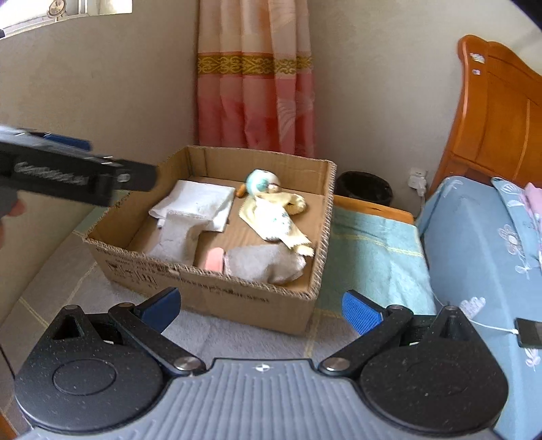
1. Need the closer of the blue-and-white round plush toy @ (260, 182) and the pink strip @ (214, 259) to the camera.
The pink strip
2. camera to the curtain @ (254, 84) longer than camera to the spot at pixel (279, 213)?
Yes
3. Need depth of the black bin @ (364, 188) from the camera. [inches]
42.9 inches
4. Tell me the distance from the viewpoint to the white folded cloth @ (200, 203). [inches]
14.0 inches
